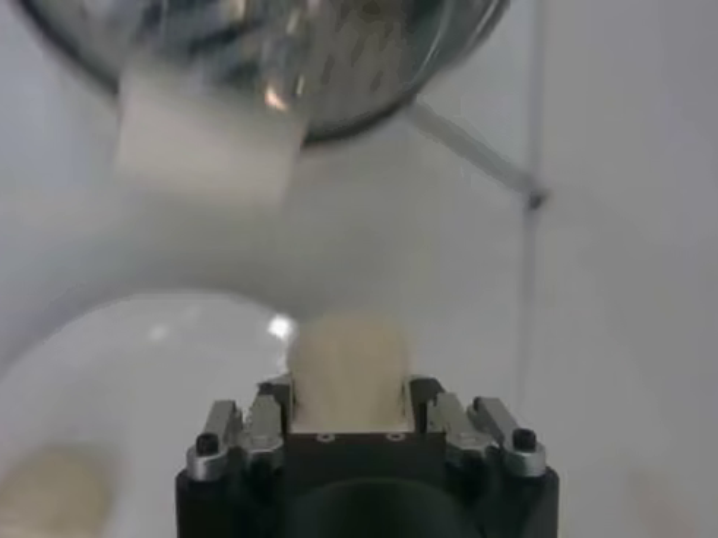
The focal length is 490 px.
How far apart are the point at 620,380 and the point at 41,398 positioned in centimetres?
59.3

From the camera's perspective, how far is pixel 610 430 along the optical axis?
0.57 m

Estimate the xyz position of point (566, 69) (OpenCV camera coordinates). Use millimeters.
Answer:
(243, -234, 585)

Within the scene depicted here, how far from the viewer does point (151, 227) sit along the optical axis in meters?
0.39

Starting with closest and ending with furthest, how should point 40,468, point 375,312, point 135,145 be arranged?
point 135,145 → point 40,468 → point 375,312

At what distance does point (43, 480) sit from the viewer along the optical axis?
33.8cm

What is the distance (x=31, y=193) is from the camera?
353 mm

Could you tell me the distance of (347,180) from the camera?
1.514ft

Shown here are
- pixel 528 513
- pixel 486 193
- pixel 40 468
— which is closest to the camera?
pixel 528 513

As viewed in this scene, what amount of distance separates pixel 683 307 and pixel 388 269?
0.42 m

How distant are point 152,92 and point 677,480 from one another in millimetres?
709

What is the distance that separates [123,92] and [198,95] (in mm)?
32

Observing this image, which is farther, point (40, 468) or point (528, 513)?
point (40, 468)

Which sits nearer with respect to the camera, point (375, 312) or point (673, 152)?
point (375, 312)

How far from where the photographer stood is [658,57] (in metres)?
0.65

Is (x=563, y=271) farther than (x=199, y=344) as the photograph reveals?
Yes

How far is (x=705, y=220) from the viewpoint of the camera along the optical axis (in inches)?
26.11

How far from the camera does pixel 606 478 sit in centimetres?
56.2

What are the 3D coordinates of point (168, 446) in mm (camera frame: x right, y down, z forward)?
(-152, 142, 376)

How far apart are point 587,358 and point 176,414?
445 mm

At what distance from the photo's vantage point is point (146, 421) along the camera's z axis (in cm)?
37.1

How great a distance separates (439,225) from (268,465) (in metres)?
0.39

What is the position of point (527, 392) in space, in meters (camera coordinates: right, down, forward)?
(0.177, 0.131, 0.523)
